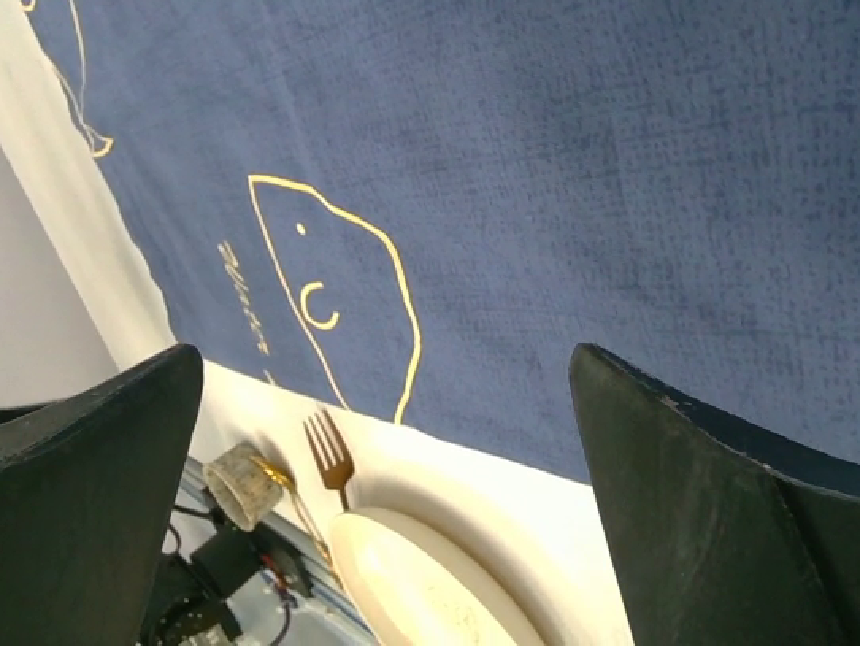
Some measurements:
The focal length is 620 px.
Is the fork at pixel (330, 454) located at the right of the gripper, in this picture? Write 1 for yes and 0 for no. 0
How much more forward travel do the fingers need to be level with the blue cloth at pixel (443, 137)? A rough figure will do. The blue cloth at pixel (443, 137) is 4 in ahead.
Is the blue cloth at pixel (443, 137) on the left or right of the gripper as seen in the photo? Looks like right.
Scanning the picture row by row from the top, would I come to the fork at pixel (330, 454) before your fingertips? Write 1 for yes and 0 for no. 0.
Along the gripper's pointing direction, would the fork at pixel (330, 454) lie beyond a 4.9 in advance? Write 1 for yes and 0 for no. 0
